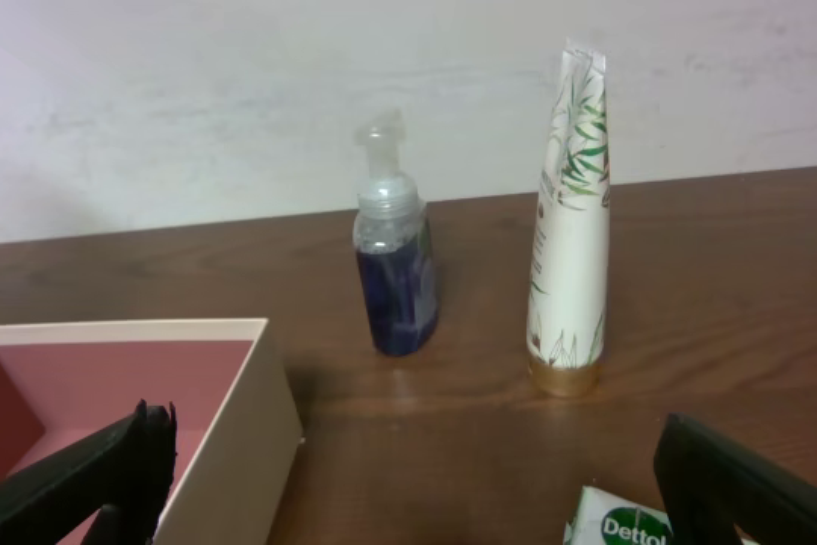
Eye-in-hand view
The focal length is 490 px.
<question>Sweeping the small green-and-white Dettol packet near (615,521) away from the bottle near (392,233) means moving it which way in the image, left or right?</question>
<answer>right</answer>
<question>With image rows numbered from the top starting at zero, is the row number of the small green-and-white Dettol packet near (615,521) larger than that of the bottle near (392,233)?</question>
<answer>yes</answer>
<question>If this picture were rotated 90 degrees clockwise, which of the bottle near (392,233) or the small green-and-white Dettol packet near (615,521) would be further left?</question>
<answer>the small green-and-white Dettol packet</answer>
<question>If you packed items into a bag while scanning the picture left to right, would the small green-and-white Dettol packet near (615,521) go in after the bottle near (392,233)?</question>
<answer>yes</answer>
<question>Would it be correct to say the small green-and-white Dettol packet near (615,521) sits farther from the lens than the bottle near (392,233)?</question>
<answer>no</answer>
